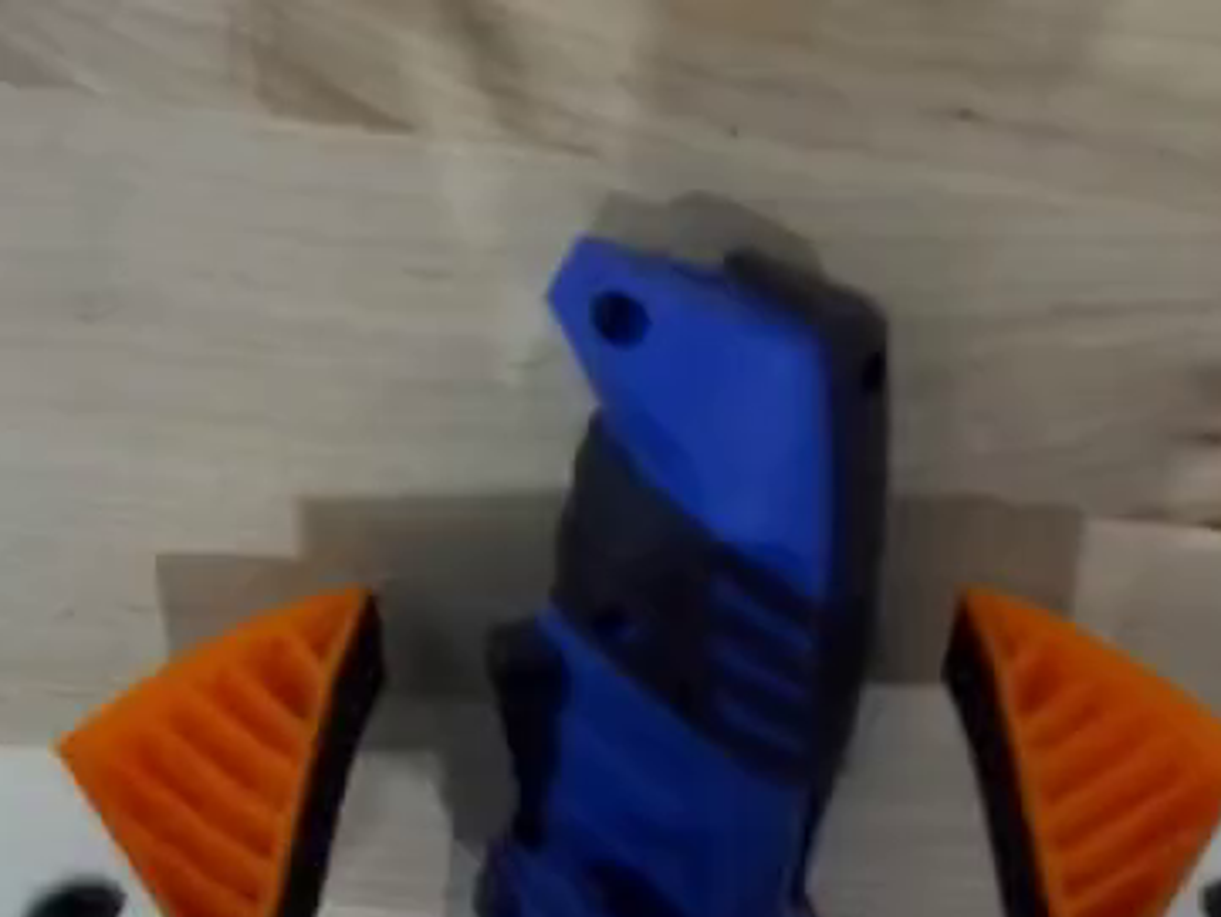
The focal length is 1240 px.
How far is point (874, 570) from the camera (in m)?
0.184
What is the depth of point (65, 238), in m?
0.181
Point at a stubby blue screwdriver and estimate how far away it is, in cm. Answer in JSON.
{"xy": [684, 681], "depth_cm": 17.4}
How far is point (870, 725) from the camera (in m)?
0.221
